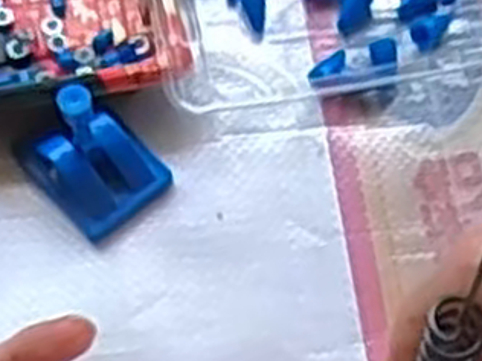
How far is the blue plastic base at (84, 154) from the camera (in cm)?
37.6
